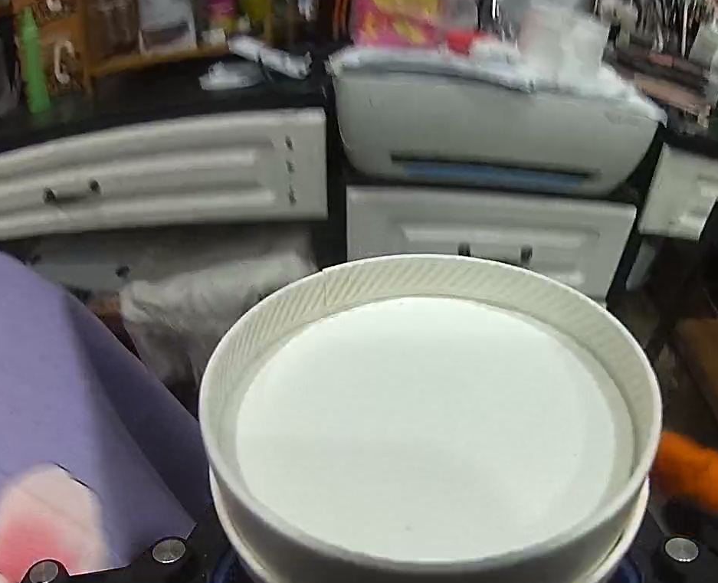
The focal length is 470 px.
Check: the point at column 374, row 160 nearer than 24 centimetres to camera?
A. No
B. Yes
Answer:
A. No
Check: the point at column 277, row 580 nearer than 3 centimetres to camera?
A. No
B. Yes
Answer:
A. No
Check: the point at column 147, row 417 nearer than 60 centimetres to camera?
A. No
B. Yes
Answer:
B. Yes
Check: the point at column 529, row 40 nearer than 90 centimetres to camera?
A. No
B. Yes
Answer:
B. Yes
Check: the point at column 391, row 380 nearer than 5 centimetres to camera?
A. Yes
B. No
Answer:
B. No
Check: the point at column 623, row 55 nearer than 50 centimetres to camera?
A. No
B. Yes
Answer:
A. No
